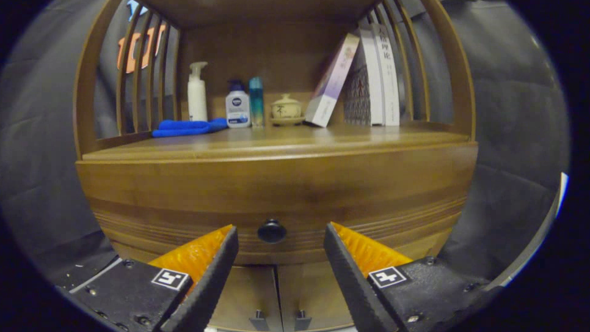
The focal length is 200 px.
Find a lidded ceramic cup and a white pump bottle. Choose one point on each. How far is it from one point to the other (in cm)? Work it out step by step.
Lidded ceramic cup: pixel (286, 109), depth: about 43.7 cm
White pump bottle: pixel (197, 91), depth: about 42.6 cm
Offset in the image plane: about 22.0 cm
Depth offset = 43.7 - 42.6 = 1.1 cm
Total distance = sqrt(offset in the image plane^2 + depth offset^2) = sqrt(22.0^2 + 1.1^2) = 22.0 cm
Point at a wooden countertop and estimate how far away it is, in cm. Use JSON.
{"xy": [276, 146], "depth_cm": 18.8}
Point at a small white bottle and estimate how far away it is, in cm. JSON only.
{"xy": [237, 104], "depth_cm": 47.5}
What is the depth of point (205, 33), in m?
0.457
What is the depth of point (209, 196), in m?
0.178
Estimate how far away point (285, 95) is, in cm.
46.5
